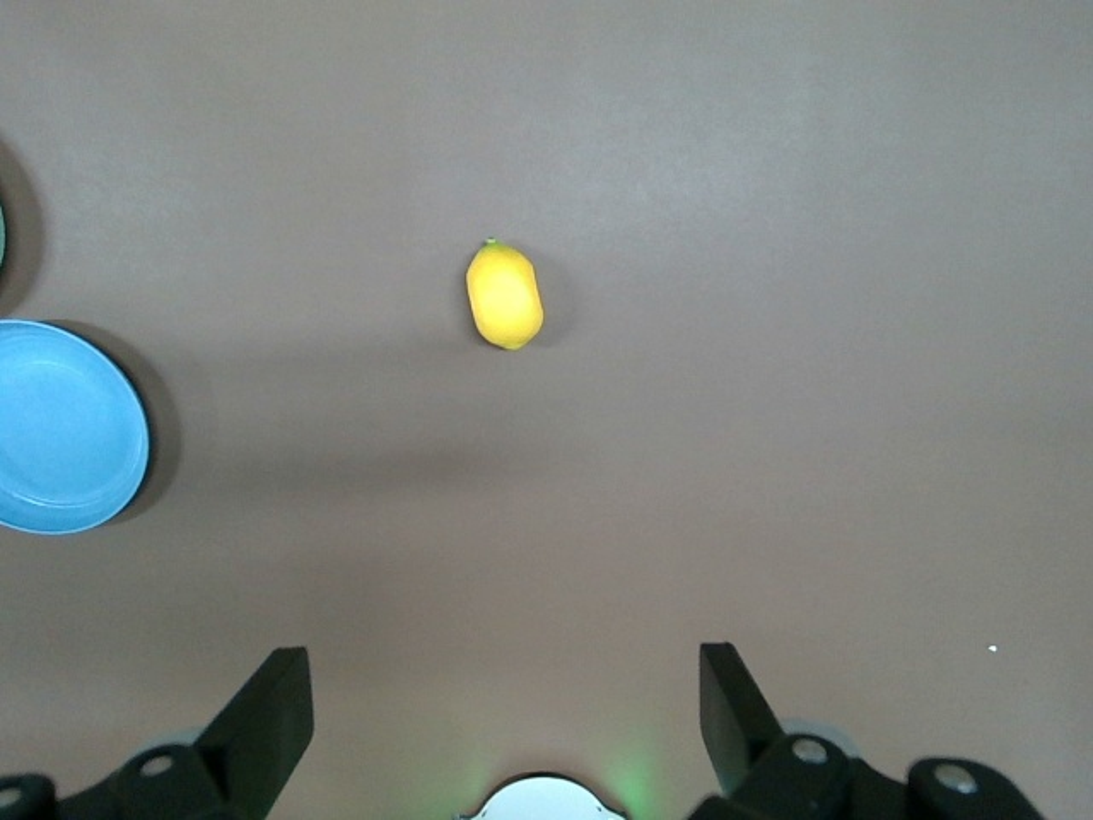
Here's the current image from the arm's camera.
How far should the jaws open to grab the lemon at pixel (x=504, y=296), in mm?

Approximately 59 mm.

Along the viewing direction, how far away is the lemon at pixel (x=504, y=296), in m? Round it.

Roughly 0.53 m from the viewpoint.

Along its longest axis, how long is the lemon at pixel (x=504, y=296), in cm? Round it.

I make the lemon at pixel (x=504, y=296) about 9 cm.

